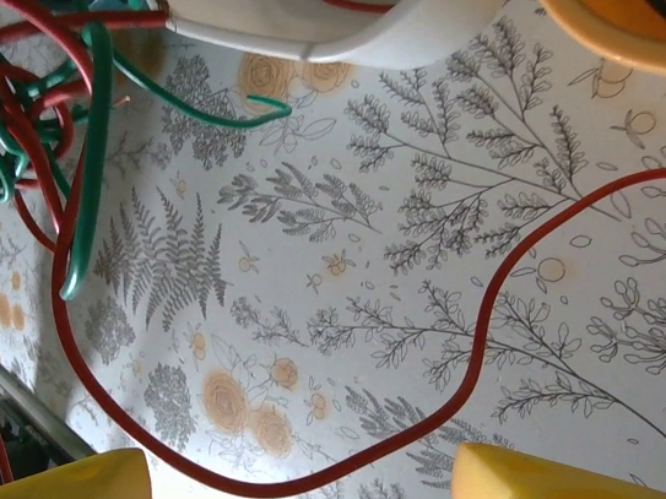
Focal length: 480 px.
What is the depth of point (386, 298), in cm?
22.0
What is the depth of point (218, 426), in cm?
30.5
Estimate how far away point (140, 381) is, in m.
0.359
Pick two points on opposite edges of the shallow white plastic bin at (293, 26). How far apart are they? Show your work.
Actual span ≈ 12.4 cm
Edge pixels: (172, 30), (481, 30)
Span in pixels = 481 − 172 = 309 px
